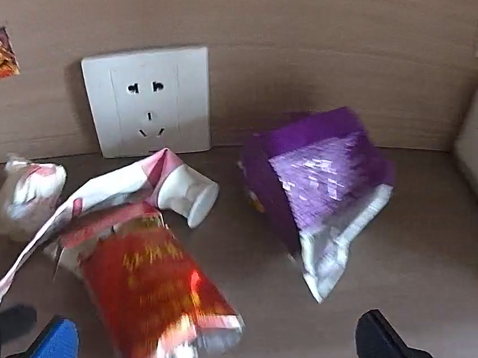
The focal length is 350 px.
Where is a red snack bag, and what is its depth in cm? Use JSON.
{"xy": [165, 317], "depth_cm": 13.5}
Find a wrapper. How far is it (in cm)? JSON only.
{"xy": [316, 175], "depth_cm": 17.4}
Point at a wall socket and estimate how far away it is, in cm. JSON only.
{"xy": [147, 98], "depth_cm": 22.6}
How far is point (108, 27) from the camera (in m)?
0.194
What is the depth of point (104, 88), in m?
0.218
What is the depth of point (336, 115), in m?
0.187
